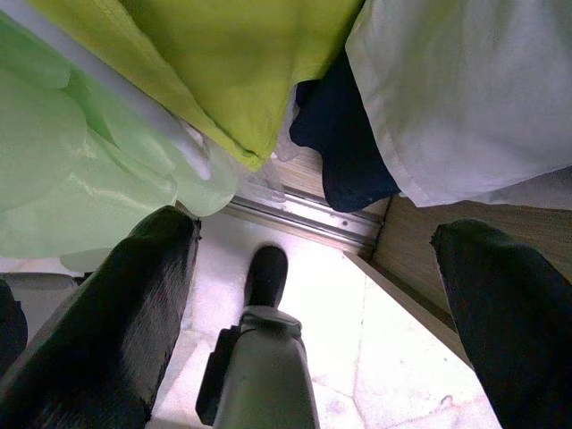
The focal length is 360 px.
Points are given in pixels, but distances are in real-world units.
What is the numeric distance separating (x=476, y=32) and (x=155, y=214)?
125 millimetres

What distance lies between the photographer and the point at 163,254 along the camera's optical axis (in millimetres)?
74

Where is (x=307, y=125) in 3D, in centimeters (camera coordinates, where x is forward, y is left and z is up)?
(34.5, -2.0, 8.1)

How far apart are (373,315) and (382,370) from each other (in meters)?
0.117

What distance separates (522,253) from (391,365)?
2.381 feet

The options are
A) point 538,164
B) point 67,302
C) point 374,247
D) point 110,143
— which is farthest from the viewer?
point 374,247

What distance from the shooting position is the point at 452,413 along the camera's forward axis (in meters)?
0.713

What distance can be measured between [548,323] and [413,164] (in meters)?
0.144

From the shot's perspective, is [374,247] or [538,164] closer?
[538,164]

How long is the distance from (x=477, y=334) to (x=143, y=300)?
0.072 meters

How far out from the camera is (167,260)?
0.076 m

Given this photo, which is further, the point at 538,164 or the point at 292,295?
the point at 292,295

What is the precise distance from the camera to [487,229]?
0.089 m

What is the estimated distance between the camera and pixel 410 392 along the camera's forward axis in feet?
2.374

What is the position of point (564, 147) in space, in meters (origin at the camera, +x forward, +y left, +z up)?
(0.124, -0.096, 0.022)

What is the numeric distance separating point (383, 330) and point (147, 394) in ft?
2.290

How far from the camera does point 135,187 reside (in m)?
0.208

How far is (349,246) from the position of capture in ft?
2.075

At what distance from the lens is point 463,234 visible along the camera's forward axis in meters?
0.090

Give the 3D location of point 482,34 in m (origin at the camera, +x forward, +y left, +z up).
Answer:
(0.125, -0.068, 0.061)

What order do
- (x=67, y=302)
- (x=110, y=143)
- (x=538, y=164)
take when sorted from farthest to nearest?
(x=110, y=143) > (x=538, y=164) > (x=67, y=302)

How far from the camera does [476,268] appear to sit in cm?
8.2

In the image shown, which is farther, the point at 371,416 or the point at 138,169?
the point at 371,416
